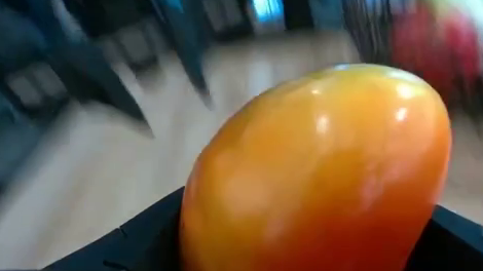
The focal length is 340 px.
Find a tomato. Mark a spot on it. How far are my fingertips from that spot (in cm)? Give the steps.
Where the fingertips would meet: pixel (300, 209), depth: about 10.9 cm
Tomato: pixel (316, 180), depth: about 6.3 cm
Forward = object depth - fingertip depth = 6.3 - 10.9 = -4.6 cm
Right of the fingertips: about -0.2 cm
Down from the fingertips: about -1.3 cm
Straight-line distance = sqrt(forward^2 + right^2 + down^2) = sqrt((-4.6)^2 + (-0.2)^2 + (-1.3)^2) = 4.8 cm
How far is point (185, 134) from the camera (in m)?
0.41
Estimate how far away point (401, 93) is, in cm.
6.8
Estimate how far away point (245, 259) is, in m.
0.07
